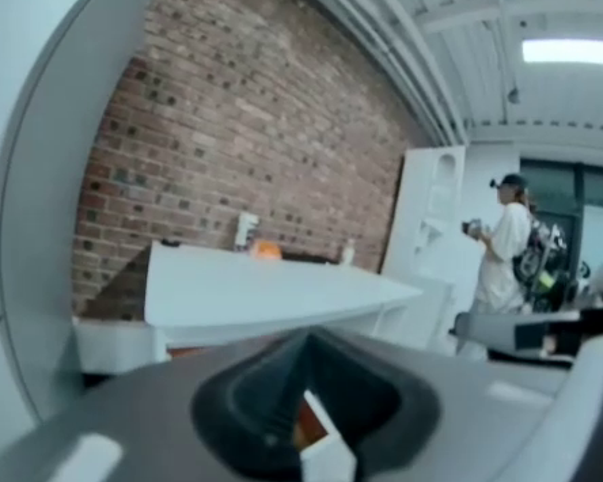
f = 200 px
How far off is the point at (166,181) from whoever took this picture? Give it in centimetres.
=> About 72.8 centimetres from the camera.
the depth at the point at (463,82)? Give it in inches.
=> 59.7 inches or so.
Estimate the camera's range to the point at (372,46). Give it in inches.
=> About 48.8 inches from the camera.
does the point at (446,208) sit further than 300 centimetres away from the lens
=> no
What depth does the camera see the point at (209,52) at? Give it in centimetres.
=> 66.9 centimetres.
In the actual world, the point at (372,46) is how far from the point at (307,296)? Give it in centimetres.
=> Estimated: 198.4 centimetres.
